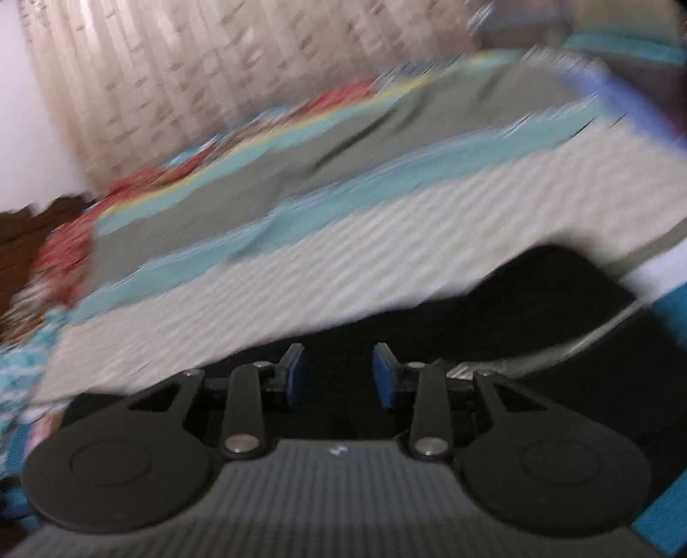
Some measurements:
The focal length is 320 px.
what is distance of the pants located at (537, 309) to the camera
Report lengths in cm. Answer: 18.8
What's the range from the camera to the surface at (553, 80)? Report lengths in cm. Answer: 41.7
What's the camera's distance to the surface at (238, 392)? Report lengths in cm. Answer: 7.7
